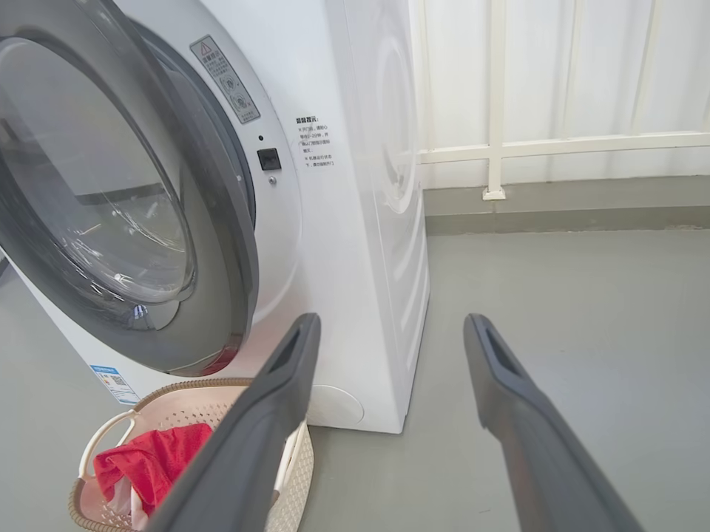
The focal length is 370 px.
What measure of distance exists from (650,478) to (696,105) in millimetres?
978

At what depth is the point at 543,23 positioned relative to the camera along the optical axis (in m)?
0.875

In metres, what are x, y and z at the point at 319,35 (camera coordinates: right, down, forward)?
(-0.028, -0.185, 0.288)

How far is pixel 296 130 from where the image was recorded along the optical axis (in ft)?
1.093

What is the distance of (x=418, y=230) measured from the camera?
0.658 meters

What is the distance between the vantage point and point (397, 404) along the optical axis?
510 millimetres

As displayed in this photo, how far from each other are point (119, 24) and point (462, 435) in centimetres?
60.5

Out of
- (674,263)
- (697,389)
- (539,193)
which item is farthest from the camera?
(539,193)

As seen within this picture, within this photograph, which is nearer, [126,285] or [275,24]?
[275,24]

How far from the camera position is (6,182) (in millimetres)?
465

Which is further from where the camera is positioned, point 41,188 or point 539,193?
point 539,193

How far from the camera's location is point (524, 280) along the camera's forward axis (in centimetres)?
84.7

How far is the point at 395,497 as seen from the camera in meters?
0.480

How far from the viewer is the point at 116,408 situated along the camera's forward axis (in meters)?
0.739

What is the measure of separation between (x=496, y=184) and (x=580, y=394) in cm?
66.1

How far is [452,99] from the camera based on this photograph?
99.7 centimetres

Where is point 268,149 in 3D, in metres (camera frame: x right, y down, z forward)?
(-0.087, -0.117, 0.369)

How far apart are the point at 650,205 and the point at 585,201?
157mm

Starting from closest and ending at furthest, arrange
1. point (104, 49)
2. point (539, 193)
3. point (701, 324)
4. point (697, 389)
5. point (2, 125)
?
point (104, 49) → point (2, 125) → point (697, 389) → point (701, 324) → point (539, 193)

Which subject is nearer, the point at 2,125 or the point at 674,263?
the point at 2,125

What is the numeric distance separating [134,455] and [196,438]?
69 mm

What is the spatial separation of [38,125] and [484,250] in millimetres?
931

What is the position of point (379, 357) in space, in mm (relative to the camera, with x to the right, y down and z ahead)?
(31, 116, 461)
